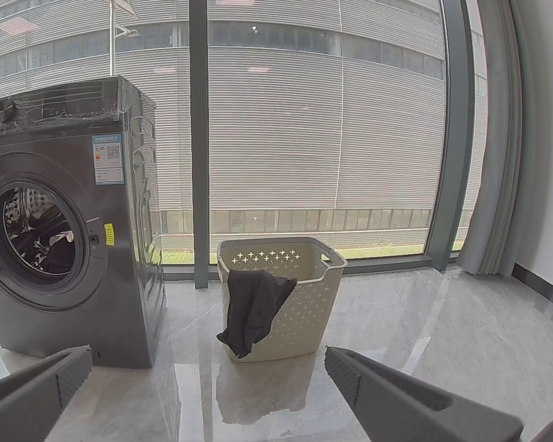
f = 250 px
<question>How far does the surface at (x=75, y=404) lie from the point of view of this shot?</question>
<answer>46.9 cm</answer>
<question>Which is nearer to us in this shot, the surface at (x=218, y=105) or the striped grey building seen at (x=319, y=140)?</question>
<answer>the surface at (x=218, y=105)</answer>
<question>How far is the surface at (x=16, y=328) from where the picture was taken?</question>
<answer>49.0 cm</answer>
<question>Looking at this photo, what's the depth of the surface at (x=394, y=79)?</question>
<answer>126.3 cm</answer>
